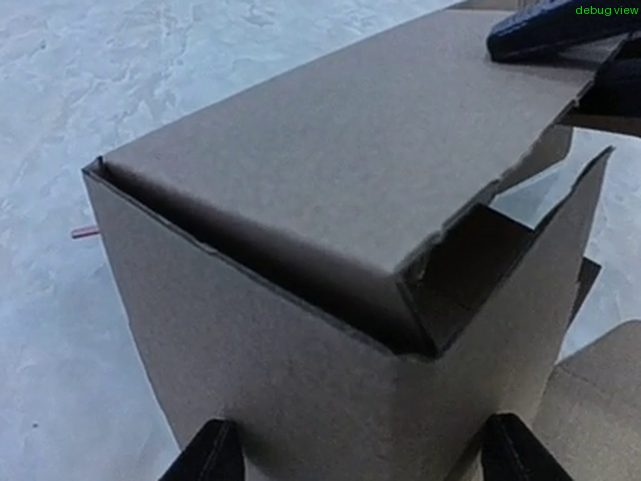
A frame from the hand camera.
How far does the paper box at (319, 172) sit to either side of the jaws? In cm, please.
It's 0.6 centimetres to the left.
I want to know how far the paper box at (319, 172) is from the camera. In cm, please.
I'd estimate 7.3 centimetres.
